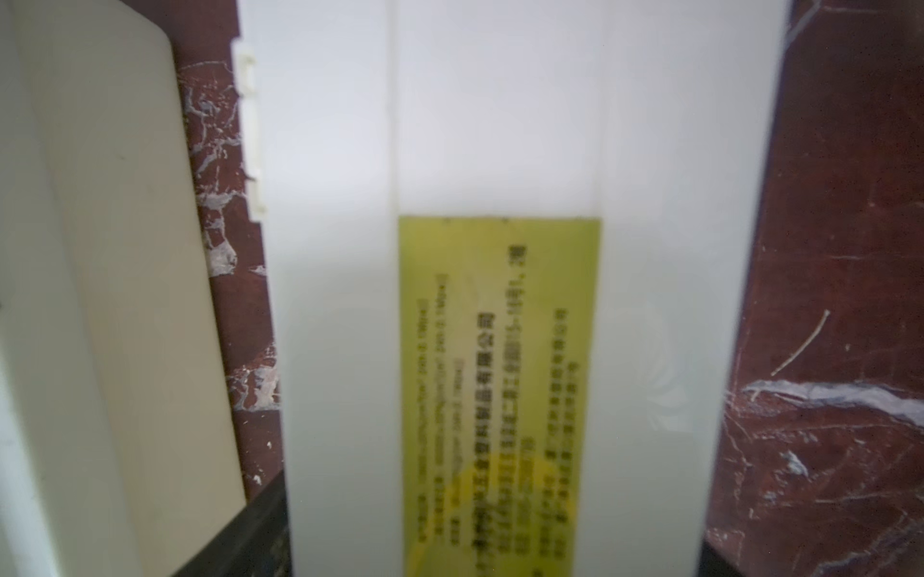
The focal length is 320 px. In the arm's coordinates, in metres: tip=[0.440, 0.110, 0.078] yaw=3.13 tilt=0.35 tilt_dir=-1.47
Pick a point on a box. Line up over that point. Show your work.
Box: pixel (499, 149)
Spot straight below the gripper: (461, 379)
Gap right in the picture: about 0.007 m
Gap up in the picture: about 0.074 m
Picture right, in the arm's axes = (cos(yaw), sin(yaw)) = (cos(3.13), sin(3.13)) = (-1.000, 0.012)
Picture up, in the arm's axes = (-sin(yaw), cos(yaw)) = (-0.012, -1.000)
Move = gap right * picture right + gap up * picture up = 0.007 * (-1.000, 0.012) + 0.074 * (-0.012, -1.000) = (-0.008, -0.074) m
Target = tip + move = (0.440, 0.110) + (-0.008, -0.074) = (0.432, 0.036) m
Length of the move = sqrt((-0.008)^2 + (-0.074)^2) = 0.074 m
Lined up to begin with (within 0.02 m)? 0.074 >= 0.02, so no
